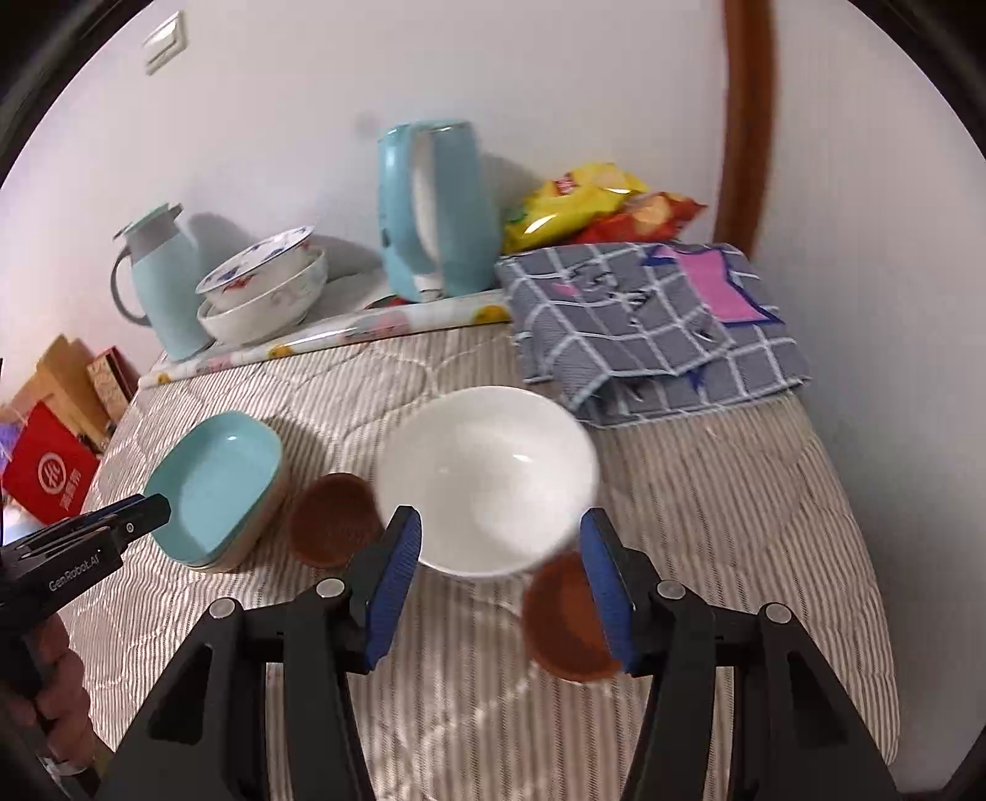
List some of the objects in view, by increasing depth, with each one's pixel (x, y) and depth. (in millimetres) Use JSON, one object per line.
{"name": "brown bowl", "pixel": [561, 625], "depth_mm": 184}
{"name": "brown bowl", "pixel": [336, 516], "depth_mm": 239}
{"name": "white bowl", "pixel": [499, 480], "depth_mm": 241}
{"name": "teal rectangular dish", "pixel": [226, 472], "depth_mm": 270}
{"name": "gray plaid cloth", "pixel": [625, 336], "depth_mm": 292}
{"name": "red snack bag", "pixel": [657, 217], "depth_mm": 317}
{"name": "white bowl", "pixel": [263, 266], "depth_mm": 336}
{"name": "blue electric kettle", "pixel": [440, 232], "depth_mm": 343}
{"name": "white bowl", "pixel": [260, 318], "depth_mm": 356}
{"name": "yellow snack bag", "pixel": [562, 207], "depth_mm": 377}

